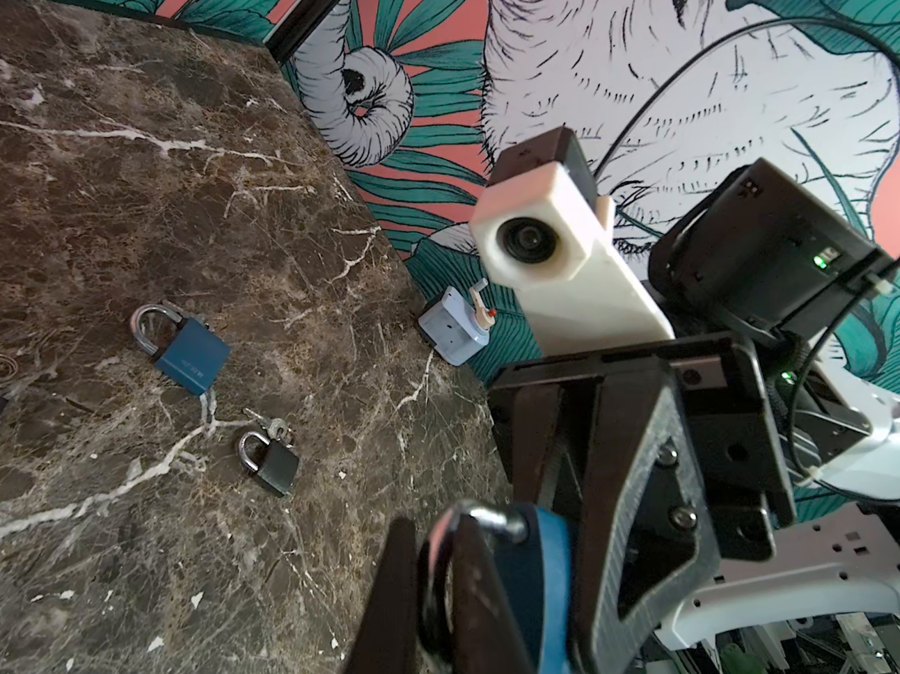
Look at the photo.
Q: Going by the picture, should the dark blue padlock be shifted right or left to make it less off-centre?
A: Right
Q: If the dark blue padlock were dragged vertically to the bottom of the photo, would the bottom-right quarter contain it?
A: No
